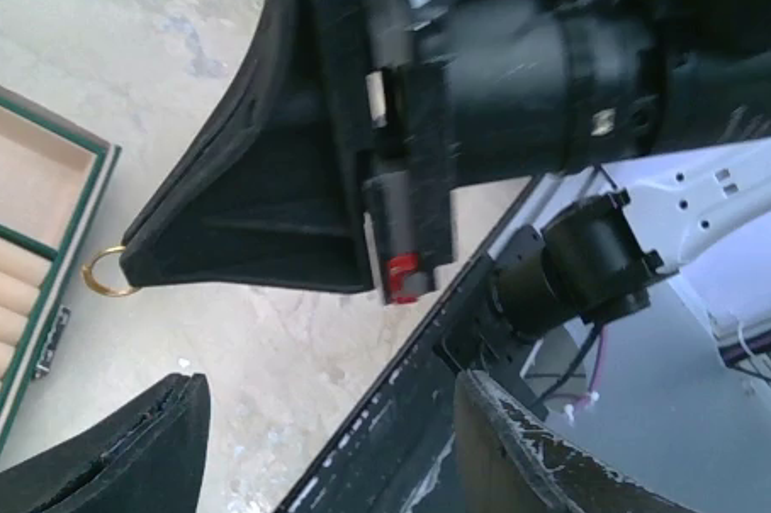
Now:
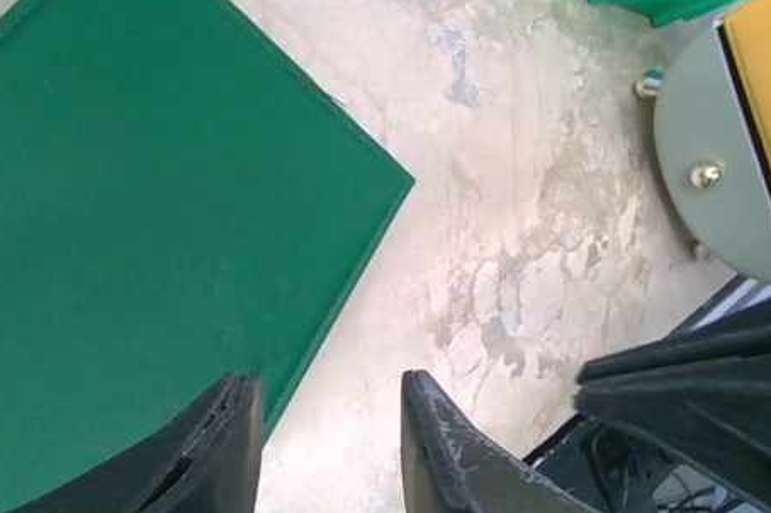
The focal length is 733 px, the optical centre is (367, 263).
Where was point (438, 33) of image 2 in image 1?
[164, 21]
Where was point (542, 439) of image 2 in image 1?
[392, 355]
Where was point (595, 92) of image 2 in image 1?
hidden
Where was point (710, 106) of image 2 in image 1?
hidden
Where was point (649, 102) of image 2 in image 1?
hidden
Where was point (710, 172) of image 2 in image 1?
hidden
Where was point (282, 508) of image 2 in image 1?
hidden
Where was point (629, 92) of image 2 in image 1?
hidden
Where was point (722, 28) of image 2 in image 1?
out of view
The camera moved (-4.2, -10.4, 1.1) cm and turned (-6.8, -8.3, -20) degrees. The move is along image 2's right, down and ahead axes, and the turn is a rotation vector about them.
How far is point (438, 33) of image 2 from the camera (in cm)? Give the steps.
In image 1: (164, 21)
Lens distortion: small
Without the rotation = (164, 21) rotated by (6.8, 8.3, 20) degrees = (377, -111)
Shift in y = -111 - 33 = -144 px
Pixels from centre = -111 - 263 = -374 px
Depth = (focal length · move down - pixels from centre · move ahead) / shift = (733 · (-10.4) - (-374) · 1.1) / (-144) = (-7623.2 - (-411.4)) / (-144) = -7211.8 / (-144) = 50.1 cm
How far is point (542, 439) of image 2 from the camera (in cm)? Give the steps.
In image 1: (392, 355)
Lens distortion: small
Without the rotation = (392, 355) rotated by (6.8, 8.3, 20) degrees = (479, 291)
Shift in y = 291 - 439 = -148 px
Pixels from centre = 291 - 263 = 28 px
Depth = (focal length · move down - pixels from centre · move ahead) / shift = (733 · (-10.4) - 28 · 1.1) / (-148) = (-7623.2 - 30.8) / (-148) = -7654 / (-148) = 51.7 cm
